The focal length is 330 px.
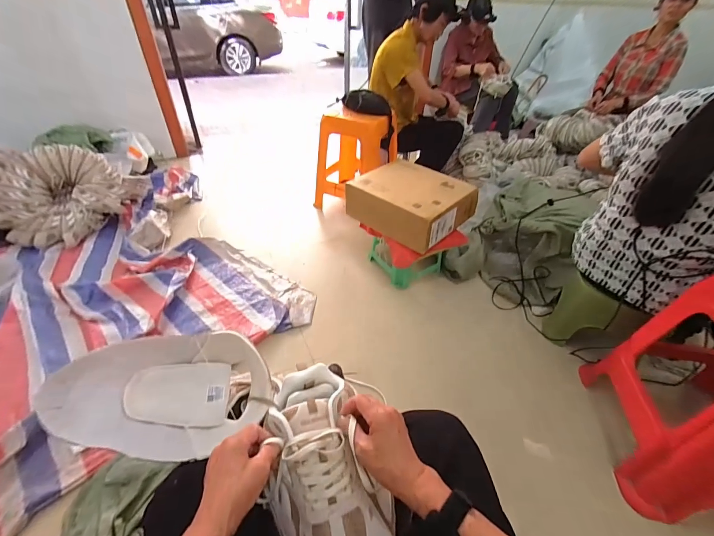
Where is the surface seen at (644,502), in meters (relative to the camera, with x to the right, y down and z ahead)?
(0.671, 0.547, 0.758)

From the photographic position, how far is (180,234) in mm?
1591

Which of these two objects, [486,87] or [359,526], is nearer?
[359,526]

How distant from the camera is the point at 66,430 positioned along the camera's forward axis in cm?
39.2

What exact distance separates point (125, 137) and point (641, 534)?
2.84 metres

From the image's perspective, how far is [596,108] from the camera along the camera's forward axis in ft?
7.02

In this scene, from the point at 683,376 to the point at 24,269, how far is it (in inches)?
95.55

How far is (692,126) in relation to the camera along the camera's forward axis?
2.455 ft

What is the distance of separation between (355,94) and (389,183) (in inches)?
25.95

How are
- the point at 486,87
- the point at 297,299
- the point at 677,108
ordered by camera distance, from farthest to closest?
1. the point at 486,87
2. the point at 297,299
3. the point at 677,108

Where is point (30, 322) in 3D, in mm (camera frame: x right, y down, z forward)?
(-1140, 190, 1134)

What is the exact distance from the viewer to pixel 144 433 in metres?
0.44

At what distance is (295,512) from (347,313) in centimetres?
80.0

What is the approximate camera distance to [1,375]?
100.5cm

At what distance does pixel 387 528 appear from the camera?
40.4 cm

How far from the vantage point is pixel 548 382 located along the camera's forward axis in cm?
95.4

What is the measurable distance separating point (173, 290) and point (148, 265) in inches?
7.75

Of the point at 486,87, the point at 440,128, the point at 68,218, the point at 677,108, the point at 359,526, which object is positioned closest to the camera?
the point at 359,526

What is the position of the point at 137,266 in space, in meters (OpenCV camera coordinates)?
(-0.888, -0.006, 1.316)

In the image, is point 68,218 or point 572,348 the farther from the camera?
point 68,218

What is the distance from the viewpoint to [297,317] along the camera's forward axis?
117.5 cm

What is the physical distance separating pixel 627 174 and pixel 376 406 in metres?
0.91

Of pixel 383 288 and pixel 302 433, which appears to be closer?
pixel 302 433
